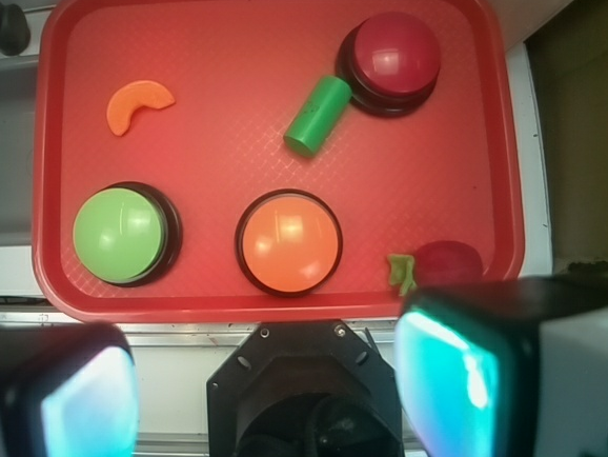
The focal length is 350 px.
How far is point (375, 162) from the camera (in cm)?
29.9
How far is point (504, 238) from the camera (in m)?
0.290
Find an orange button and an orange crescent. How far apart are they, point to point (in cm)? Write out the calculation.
Orange button: pixel (290, 241), depth ≈ 26.0 cm
Orange crescent: pixel (139, 104), depth ≈ 29.8 cm
Gap in the image plane ≈ 17.4 cm
Depth gap = 29.8 - 26.0 = 3.8 cm
Straight-line distance = √(gap in the image plane² + depth gap²) = √(17.4² + 3.8²) = 17.8 cm
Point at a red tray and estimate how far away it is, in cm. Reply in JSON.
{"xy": [498, 118], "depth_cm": 29.5}
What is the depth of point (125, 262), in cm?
26.2
